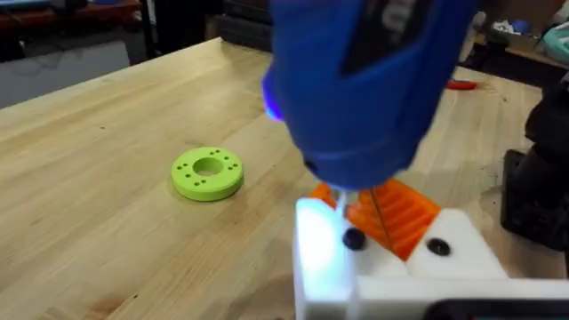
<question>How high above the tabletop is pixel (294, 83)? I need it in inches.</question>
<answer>9.9 in.</answer>
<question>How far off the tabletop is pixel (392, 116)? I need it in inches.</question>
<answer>9.7 in.</answer>
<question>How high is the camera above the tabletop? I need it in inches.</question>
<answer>11.2 in.</answer>
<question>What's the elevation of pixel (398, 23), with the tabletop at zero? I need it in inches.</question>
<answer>10.6 in.</answer>
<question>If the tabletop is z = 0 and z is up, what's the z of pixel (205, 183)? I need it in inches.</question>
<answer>0.8 in.</answer>
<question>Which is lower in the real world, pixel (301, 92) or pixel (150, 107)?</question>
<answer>Pixel (150, 107).</answer>
